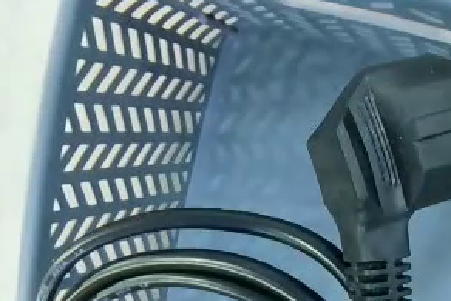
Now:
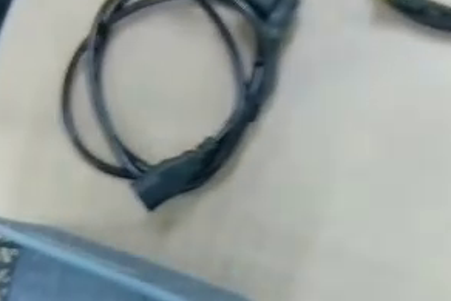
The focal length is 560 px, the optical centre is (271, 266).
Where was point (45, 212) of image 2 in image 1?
hidden
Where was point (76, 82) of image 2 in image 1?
out of view
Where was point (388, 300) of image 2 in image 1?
out of view
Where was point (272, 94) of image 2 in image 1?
out of view
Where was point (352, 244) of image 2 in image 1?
out of view
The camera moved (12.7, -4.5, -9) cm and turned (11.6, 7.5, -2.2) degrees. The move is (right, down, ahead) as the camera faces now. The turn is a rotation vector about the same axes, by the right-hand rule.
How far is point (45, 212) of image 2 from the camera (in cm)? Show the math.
Same point in image 1: hidden, so can't triangulate
Depth ≈ 40.6 cm
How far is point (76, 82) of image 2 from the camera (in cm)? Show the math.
Same point in image 1: out of view, so can't triangulate
Depth ≈ 39.9 cm
